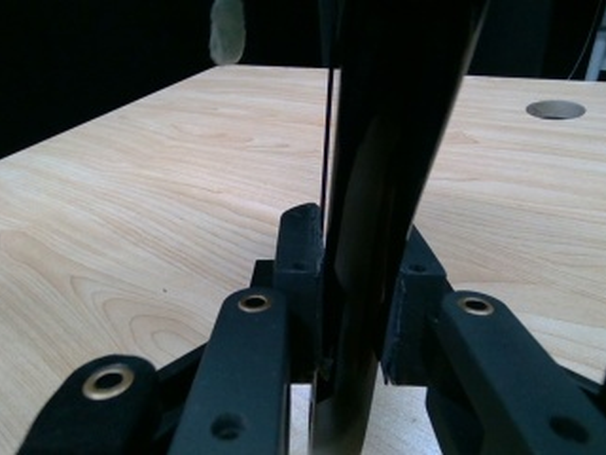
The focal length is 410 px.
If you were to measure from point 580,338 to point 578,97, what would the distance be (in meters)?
0.310

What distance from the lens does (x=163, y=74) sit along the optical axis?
1.232 metres

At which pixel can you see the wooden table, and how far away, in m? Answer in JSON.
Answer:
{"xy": [99, 236], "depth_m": 0.326}

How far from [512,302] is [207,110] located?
0.442 meters

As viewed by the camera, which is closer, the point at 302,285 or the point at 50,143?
the point at 302,285

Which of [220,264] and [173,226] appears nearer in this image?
[220,264]

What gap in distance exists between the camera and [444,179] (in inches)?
12.44

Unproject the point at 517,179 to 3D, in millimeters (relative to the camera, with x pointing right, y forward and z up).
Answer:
(158, 300, 36)

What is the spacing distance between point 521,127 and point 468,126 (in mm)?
45

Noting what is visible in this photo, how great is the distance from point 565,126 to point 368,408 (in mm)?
360

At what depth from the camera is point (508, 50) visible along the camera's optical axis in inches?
55.87

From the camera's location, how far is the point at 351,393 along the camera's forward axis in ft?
0.296

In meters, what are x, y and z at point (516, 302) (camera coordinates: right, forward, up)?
(0.110, 0.210, -0.039)

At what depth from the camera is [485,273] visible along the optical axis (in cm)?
22.9

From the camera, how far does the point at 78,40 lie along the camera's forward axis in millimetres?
1026

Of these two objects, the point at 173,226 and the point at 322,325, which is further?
the point at 173,226

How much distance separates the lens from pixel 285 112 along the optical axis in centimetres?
48.7

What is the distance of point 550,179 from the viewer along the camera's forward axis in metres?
0.294
